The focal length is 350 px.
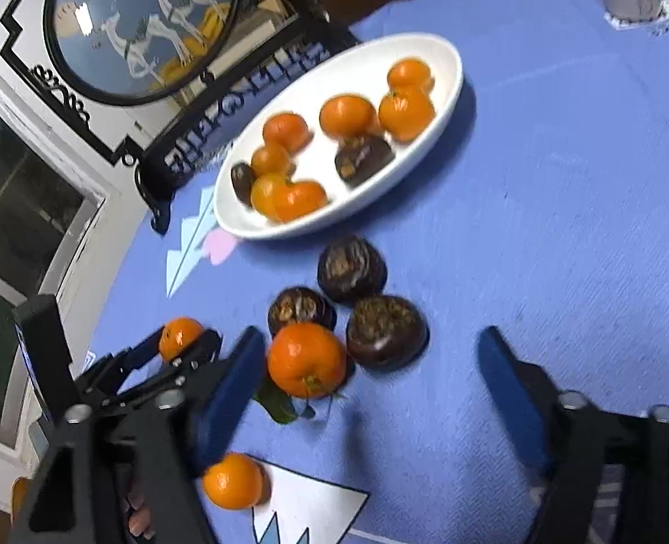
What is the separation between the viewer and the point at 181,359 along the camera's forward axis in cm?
21.9

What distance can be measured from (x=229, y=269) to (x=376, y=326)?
185mm

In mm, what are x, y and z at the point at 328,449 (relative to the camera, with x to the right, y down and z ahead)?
(-5, 95, 168)

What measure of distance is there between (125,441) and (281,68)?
0.470 meters

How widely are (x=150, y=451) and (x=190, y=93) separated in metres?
1.579

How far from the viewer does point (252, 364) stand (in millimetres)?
109

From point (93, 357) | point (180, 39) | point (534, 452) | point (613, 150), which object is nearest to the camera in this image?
point (534, 452)

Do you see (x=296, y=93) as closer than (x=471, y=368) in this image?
No

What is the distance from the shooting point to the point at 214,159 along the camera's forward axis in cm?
48.7

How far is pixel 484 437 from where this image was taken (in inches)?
5.01

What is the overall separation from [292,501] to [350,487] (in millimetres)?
39

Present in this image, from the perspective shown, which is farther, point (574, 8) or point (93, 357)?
point (93, 357)

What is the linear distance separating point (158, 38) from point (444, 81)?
14.76 inches

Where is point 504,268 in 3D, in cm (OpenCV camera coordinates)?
(8.5, -0.1, 15.9)

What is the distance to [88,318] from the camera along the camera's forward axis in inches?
42.32

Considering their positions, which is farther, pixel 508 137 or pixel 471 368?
pixel 508 137

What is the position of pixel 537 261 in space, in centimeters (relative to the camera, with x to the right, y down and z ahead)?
(9.9, -0.3, 14.9)

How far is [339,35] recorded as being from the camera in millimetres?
360

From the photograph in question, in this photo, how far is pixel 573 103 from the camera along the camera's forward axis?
6.79 inches

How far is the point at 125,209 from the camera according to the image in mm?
1225

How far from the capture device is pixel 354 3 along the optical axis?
0.868m

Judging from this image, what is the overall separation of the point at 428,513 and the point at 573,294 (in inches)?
4.69

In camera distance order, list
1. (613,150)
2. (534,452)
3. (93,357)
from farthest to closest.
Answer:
(93,357) > (613,150) > (534,452)
